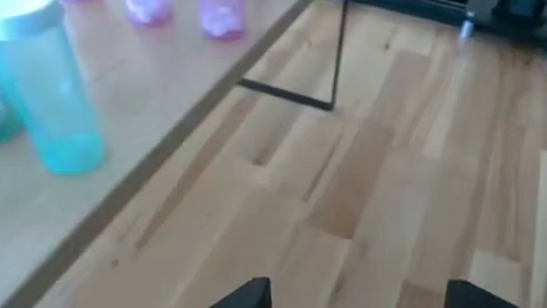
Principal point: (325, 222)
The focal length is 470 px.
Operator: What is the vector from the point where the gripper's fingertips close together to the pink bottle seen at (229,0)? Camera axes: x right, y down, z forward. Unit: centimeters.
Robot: (-5.7, -12.7, 11.8)
